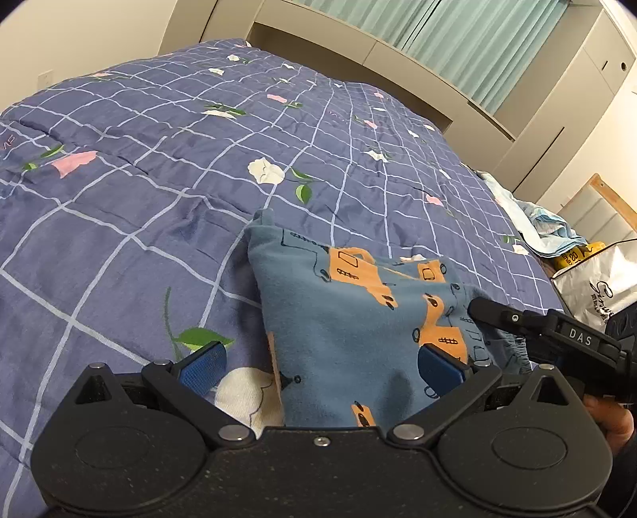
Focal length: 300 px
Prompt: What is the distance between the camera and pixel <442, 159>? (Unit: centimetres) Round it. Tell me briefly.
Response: Pixel <442, 159> sits 77 cm from the camera.

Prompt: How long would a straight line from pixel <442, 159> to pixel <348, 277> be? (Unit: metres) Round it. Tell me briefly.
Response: Straight-line distance, pixel <442, 159> to pixel <348, 277>: 0.76 m.

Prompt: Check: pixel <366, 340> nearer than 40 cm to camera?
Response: yes

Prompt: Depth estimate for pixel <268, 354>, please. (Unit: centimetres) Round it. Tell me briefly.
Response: The range from the camera to pixel <268, 354> is 16 cm.

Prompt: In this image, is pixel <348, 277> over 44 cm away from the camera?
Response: no

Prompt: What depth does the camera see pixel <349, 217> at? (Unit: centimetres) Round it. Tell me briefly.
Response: The depth of pixel <349, 217> is 31 cm.

